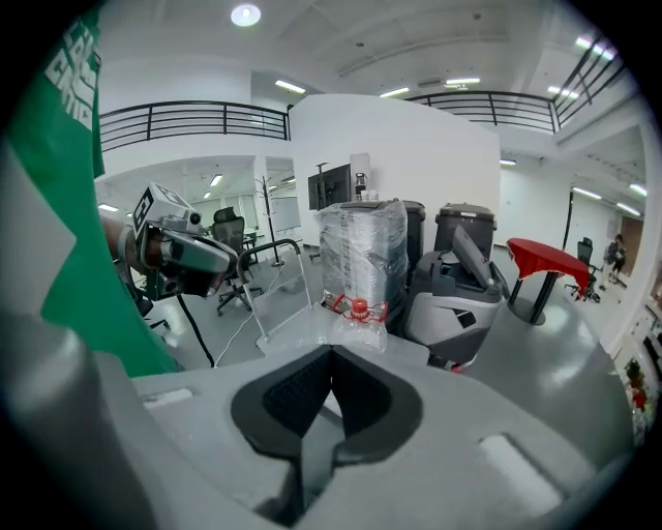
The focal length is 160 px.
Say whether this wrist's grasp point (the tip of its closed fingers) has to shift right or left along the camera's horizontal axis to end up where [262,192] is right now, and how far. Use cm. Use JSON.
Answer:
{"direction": "left", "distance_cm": 148.0}

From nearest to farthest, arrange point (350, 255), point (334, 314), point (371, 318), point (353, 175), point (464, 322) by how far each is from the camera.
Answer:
point (371, 318) < point (464, 322) < point (350, 255) < point (334, 314) < point (353, 175)

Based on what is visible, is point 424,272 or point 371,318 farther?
point 424,272

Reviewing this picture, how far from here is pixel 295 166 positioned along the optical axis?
3538 mm

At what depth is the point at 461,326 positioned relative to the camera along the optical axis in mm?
720

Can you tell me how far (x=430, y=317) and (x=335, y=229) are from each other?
90.7 centimetres

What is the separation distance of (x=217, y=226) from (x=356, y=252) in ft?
6.316

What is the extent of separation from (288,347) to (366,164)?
2.456 m

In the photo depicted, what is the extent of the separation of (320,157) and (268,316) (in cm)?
328.6

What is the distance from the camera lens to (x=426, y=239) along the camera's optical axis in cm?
218.0

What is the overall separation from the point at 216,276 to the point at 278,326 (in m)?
1.189

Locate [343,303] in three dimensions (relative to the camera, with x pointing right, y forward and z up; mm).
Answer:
(136, 1370, -324)

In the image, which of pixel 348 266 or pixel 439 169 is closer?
pixel 348 266

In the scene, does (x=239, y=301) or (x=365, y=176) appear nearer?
(x=365, y=176)

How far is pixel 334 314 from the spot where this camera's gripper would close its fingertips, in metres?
1.322

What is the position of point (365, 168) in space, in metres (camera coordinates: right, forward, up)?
(0.546, 2.055, 1.465)

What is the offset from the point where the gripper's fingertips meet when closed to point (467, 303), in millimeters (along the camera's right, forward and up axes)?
(753, 567, -143)

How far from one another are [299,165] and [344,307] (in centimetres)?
365.7

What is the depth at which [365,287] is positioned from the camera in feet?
3.864

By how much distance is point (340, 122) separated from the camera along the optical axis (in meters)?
2.330

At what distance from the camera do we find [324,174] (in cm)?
265.0

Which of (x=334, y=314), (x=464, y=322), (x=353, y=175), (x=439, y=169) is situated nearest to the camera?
(x=464, y=322)

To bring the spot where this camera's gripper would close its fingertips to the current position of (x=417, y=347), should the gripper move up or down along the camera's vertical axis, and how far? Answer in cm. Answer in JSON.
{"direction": "down", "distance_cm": 49.6}

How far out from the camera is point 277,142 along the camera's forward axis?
310.8cm

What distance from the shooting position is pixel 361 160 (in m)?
2.009

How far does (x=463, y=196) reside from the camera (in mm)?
1612

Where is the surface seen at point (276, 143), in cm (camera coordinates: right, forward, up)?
(-125.4, 310.8, 300.2)
